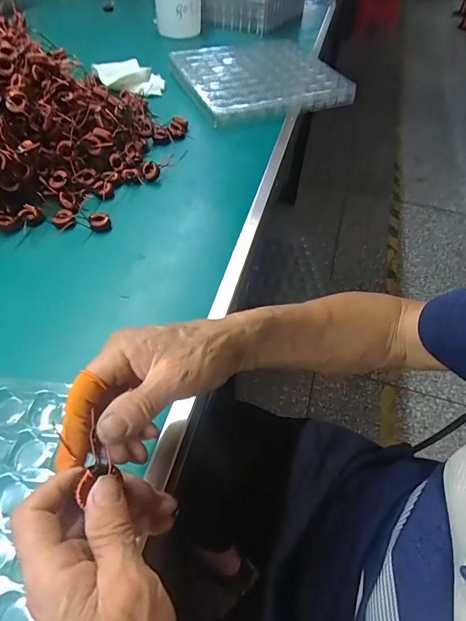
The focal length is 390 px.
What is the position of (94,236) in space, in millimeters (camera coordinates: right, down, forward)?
(-173, -93, 484)

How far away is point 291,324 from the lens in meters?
0.325

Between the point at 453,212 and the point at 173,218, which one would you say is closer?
the point at 173,218

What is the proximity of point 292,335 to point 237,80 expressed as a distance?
2.040 ft

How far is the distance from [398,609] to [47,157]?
1.963 feet

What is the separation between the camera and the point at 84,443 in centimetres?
23.5

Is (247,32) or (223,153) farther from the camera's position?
(247,32)

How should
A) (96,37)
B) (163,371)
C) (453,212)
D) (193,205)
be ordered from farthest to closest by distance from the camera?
1. (453,212)
2. (96,37)
3. (193,205)
4. (163,371)

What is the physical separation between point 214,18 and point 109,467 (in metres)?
1.105

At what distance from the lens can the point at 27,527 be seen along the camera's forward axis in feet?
0.646

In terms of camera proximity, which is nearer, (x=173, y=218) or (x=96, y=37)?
(x=173, y=218)

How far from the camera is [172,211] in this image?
1.707 ft

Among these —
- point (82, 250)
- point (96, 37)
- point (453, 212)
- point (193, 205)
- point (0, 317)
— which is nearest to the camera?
point (0, 317)

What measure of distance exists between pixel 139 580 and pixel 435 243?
5.666ft

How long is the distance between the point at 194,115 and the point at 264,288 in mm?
505

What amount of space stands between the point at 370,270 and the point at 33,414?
1.387m

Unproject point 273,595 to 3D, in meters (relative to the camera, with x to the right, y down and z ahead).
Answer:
(0.039, 0.272, 0.369)

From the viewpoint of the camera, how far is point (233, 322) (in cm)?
29.0

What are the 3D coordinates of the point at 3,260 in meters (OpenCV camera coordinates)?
(-0.271, -0.059, 0.456)

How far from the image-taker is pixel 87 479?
21.7 cm

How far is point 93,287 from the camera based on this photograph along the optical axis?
0.436m

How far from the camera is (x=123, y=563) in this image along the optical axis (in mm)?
191

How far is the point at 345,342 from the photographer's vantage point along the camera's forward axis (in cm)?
36.4
